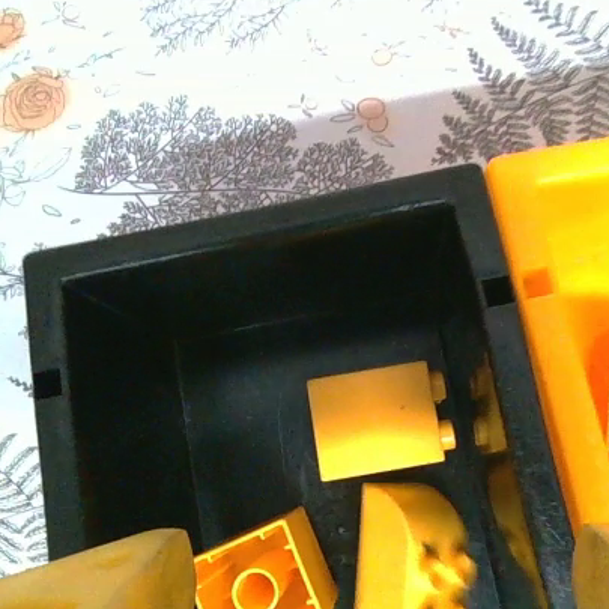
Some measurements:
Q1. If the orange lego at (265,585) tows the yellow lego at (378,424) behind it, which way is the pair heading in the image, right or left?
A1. Left

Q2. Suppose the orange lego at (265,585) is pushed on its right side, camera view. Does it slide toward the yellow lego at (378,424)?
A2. No

